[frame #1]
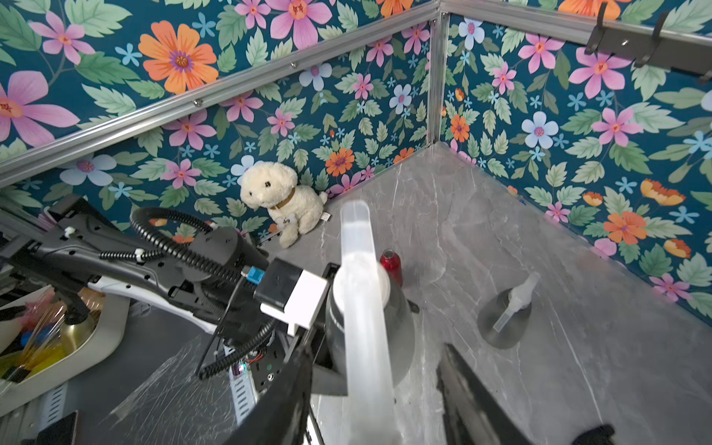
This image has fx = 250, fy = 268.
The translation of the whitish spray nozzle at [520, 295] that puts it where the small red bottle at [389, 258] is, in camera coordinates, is 19.0 cm to the left, 3.3 cm up and 13.9 cm forward.
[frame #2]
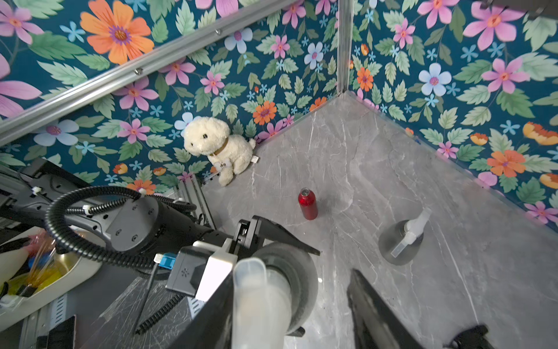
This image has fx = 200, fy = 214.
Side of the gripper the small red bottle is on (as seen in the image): right
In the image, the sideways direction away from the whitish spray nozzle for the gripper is left.
